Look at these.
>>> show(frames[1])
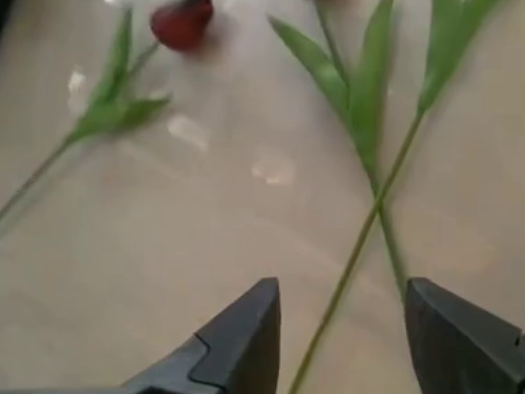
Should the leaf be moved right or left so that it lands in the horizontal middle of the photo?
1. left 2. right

1

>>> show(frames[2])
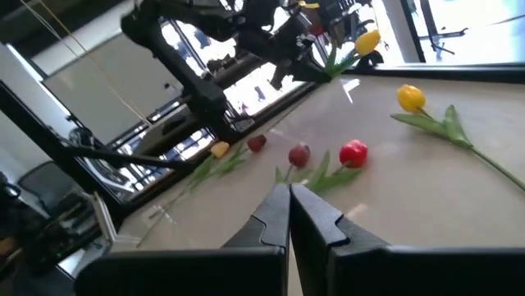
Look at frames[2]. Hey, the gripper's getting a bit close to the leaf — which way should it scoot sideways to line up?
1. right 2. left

1

